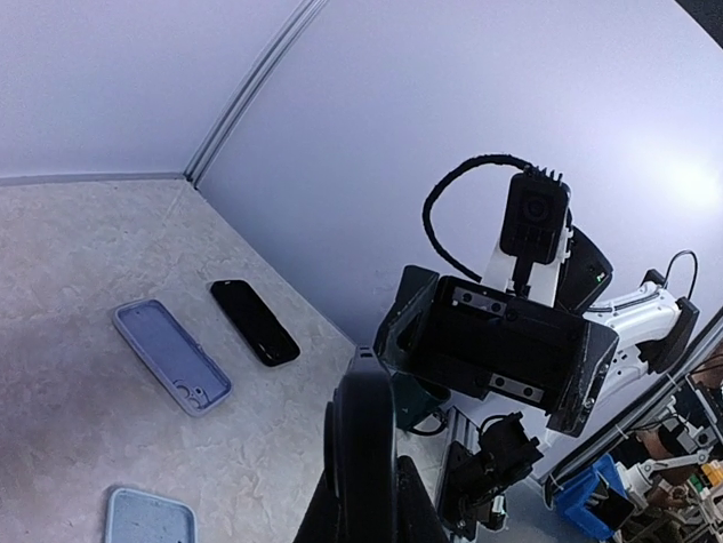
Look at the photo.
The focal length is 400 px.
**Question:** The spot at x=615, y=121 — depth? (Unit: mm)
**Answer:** Looks like 575 mm.

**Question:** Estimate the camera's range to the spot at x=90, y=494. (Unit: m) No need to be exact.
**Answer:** I'd estimate 0.23 m.

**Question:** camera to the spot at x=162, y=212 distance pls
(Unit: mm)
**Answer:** 609 mm.

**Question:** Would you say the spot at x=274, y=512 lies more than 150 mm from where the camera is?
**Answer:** yes

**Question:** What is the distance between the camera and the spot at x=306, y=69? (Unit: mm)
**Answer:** 722 mm from the camera.

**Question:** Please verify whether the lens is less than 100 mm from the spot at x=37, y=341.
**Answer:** no

